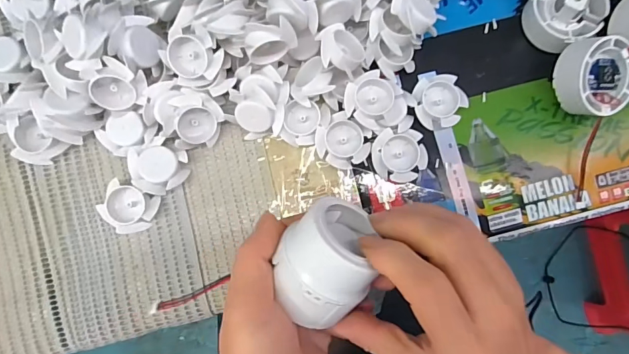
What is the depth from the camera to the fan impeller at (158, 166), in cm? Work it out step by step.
Edges: (127, 168), (190, 169)
Physical span across the view ~ 4.6 cm
Span in the image = sqrt((190 - 127)**2 + (169 - 168)**2) = 63 px
Focal length ~ 410 px
Distance = focal length * physical span / span in the image = 410 * 4.6 / 63 = 29.9 cm
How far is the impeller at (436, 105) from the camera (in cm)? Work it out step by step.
Edges: (434, 72), (434, 131)
Physical span across the view ~ 4.5 cm
Span in the image = 131 - 72 = 59 px
Distance = focal length * physical span / span in the image = 410 * 4.5 / 59 = 31.3 cm
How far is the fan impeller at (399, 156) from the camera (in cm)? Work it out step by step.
Edges: (371, 155), (427, 155)
Physical span across the view ~ 4.2 cm
Span in the image = 427 - 371 = 56 px
Distance = focal length * physical span / span in the image = 410 * 4.2 / 56 = 30.8 cm
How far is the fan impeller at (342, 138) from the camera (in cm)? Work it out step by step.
Edges: (324, 128), (364, 159)
Physical span across the view ~ 3.8 cm
Span in the image = sqrt((364 - 324)**2 + (159 - 128)**2) = 51 px
Distance = focal length * physical span / span in the image = 410 * 3.8 / 51 = 30.5 cm
